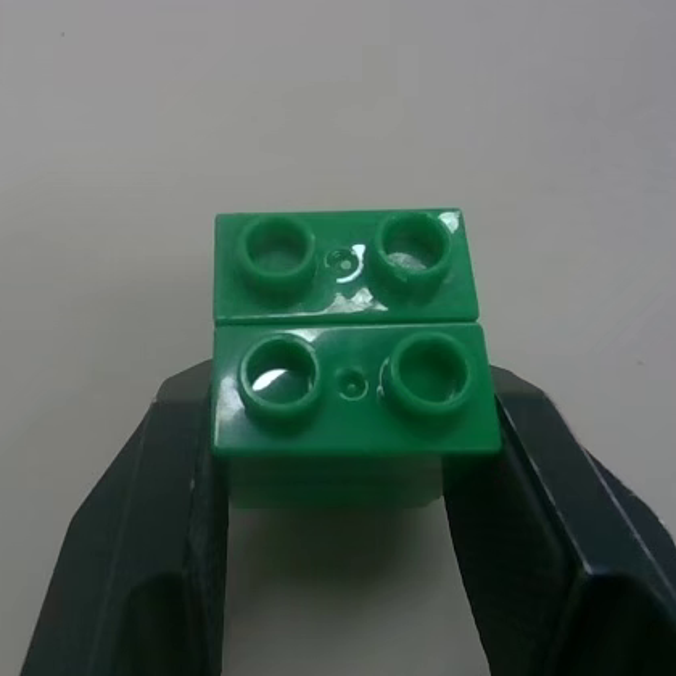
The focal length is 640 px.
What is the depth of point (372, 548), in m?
0.09
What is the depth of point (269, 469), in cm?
7.8
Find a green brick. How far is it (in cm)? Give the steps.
Position in the image: (361, 264)
Edge pixels: (217, 270), (471, 265)
Span in pixels = √((471 − 217)² + (270 − 265)²) = 254 px
True span ≈ 3.3 cm
Distance from the camera = focal length × true span ÷ span in pixels = 640 × 3.3 ÷ 254 = 8.3 cm
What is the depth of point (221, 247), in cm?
8.4
